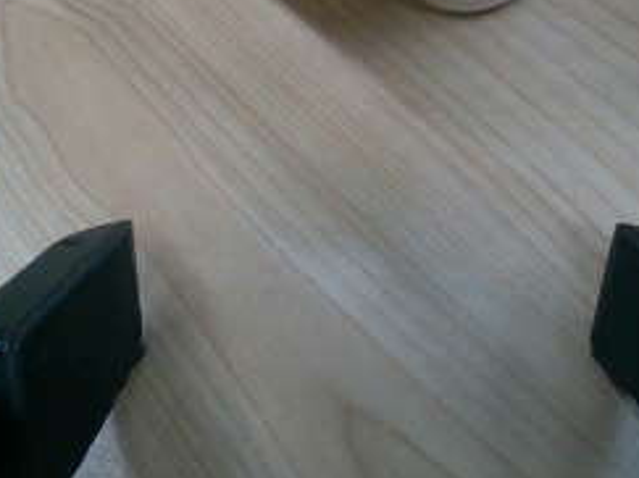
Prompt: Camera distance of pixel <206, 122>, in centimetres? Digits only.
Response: 12.3

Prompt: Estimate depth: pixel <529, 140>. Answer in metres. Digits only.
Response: 0.121

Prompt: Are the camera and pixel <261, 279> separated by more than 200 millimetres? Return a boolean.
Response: False

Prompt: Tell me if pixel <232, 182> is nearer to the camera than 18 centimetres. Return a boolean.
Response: True

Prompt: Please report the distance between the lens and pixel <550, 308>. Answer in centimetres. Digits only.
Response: 10.5

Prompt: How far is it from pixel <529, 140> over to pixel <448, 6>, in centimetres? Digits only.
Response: 3.8

